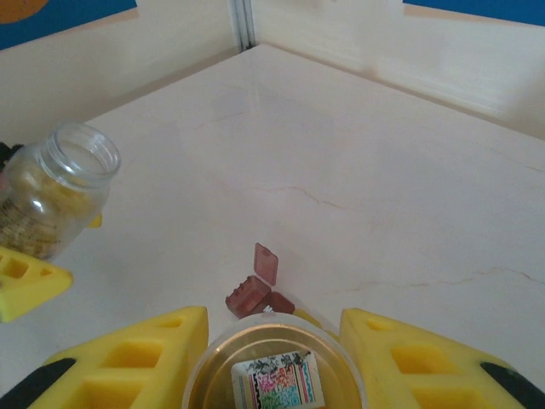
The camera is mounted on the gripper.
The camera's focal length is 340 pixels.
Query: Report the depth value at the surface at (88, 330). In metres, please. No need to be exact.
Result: about 0.32 m
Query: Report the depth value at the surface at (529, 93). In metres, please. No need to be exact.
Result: about 0.45 m
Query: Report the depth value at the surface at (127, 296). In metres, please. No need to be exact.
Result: about 0.34 m
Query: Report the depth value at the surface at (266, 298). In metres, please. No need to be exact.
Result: about 0.30 m
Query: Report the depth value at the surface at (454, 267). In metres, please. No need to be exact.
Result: about 0.33 m
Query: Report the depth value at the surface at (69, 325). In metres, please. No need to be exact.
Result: about 0.33 m
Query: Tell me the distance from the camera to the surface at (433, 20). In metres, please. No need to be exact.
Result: about 0.49 m
